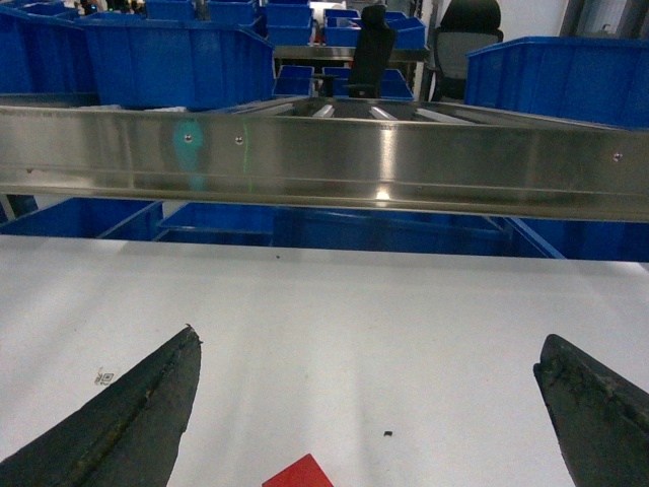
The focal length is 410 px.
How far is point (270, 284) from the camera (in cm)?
47.2
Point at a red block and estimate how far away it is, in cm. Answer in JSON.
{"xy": [305, 472], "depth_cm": 23.4}
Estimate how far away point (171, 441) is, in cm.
8.6
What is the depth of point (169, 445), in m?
0.085
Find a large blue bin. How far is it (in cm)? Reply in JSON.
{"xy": [210, 50], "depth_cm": 87.3}
